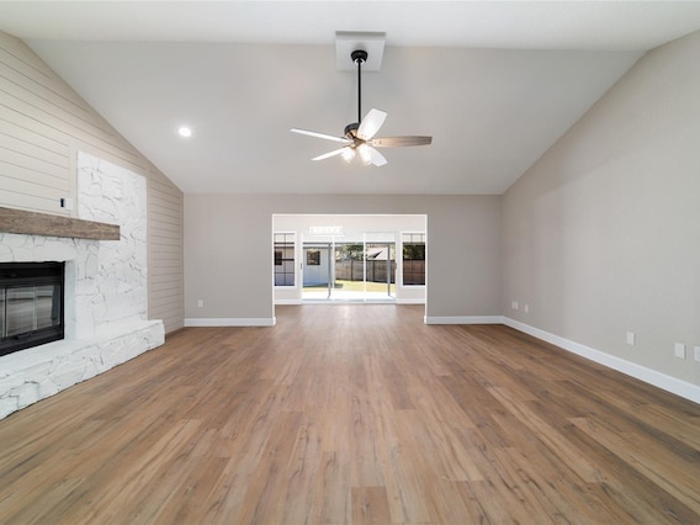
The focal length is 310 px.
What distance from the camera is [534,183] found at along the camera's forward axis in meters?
4.86

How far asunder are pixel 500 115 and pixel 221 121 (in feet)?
11.9

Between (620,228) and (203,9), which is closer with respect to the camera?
(203,9)

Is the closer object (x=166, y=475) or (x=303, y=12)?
(x=166, y=475)

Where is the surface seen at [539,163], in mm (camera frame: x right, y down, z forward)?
(2956, -1546, 4738)

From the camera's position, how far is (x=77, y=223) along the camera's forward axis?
3.40 meters

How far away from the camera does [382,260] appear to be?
938 centimetres

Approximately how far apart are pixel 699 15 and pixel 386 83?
2605 millimetres

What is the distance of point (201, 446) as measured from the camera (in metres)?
2.06

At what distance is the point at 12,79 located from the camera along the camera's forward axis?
2970mm

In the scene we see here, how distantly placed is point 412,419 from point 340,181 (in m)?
4.11

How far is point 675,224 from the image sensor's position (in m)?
2.77

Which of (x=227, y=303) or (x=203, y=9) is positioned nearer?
(x=203, y=9)

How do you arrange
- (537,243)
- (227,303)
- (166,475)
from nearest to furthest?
(166,475), (537,243), (227,303)

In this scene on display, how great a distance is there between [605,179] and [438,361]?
289 cm

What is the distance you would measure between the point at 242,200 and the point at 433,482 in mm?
5372

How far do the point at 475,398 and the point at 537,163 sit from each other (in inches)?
154

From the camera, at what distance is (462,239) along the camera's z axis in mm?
5899

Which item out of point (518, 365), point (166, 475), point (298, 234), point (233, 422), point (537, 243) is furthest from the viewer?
point (298, 234)

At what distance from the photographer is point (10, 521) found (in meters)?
1.51

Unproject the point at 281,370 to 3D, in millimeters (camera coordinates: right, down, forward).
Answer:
(-771, 1225, 3518)

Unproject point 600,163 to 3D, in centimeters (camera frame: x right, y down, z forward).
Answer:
(296, -117, 357)

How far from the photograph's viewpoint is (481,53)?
3.15m
